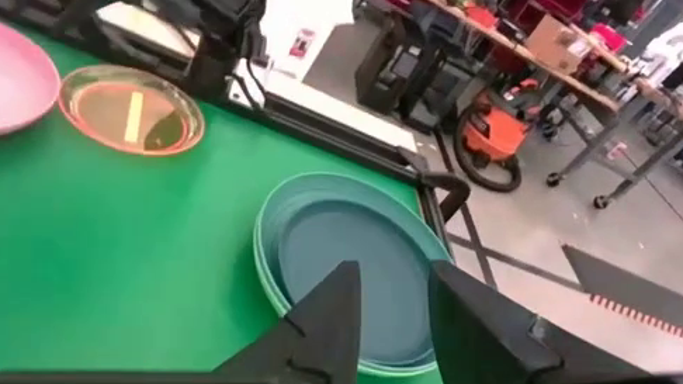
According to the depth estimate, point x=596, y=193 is 4.05 meters from the camera.
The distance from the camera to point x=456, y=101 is 3.22 meters.
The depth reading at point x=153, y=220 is 0.44 meters.
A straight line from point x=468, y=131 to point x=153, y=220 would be 2.97 meters long.
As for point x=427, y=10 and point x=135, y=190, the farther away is point x=427, y=10.
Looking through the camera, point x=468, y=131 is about 3.18 meters away.
